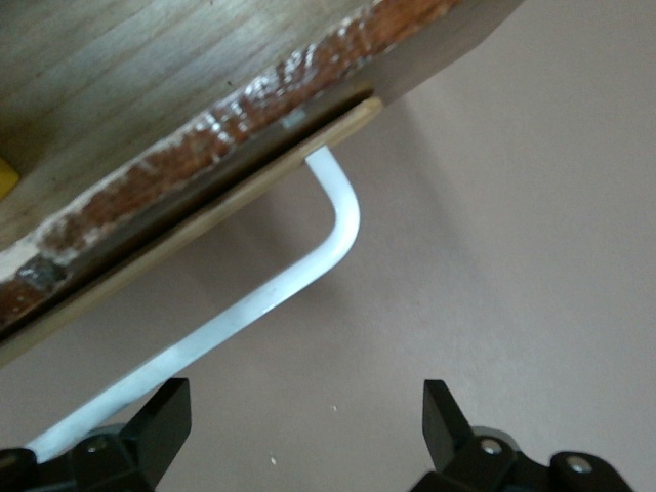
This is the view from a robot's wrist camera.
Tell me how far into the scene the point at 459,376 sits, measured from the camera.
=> 27.6 centimetres.
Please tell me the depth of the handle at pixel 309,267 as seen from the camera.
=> 12.7 centimetres.
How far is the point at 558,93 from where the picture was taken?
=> 27.2 centimetres.
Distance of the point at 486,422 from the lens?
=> 27.9 centimetres.
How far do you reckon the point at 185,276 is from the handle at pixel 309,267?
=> 16.4 centimetres.
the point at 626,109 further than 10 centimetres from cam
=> Yes.
